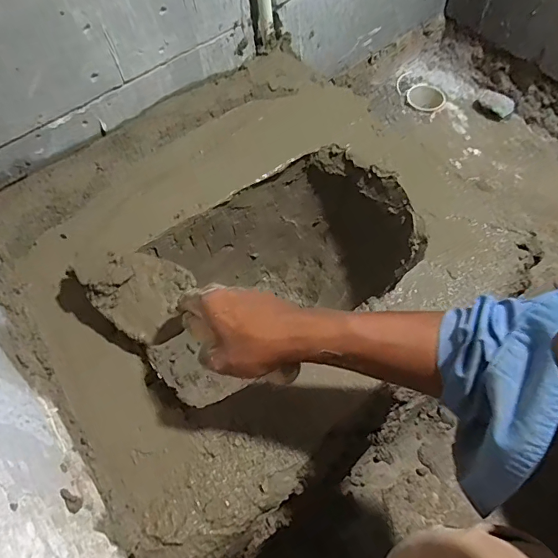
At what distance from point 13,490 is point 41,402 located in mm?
154

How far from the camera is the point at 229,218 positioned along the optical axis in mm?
661

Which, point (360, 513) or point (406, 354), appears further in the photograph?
point (360, 513)

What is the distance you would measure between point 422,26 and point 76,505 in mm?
1124

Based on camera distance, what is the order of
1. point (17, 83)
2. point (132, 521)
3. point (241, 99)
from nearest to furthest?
point (132, 521)
point (17, 83)
point (241, 99)

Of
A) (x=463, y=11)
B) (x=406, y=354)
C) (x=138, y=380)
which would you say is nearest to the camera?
(x=406, y=354)

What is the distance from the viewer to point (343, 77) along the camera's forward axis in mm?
949

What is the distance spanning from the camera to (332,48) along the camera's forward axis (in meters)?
0.87

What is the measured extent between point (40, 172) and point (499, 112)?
0.92m

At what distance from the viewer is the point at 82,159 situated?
67.1 centimetres

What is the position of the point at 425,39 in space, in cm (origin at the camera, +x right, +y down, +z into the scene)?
(35.1, -57.4, 103.2)

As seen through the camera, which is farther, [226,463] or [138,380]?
[138,380]

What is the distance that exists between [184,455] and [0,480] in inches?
6.91

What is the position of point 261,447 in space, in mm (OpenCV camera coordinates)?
(-18, 172, 442)

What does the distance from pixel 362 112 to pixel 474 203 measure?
0.23 meters

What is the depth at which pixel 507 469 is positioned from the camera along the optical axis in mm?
289

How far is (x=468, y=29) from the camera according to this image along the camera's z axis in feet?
3.18

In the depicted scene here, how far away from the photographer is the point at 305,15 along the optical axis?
777 millimetres

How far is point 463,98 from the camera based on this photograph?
1004mm

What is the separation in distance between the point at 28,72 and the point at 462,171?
2.646ft

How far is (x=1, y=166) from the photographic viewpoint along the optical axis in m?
0.62

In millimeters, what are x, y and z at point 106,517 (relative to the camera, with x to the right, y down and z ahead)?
(-158, 218, 399)

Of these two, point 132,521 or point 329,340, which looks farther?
point 132,521
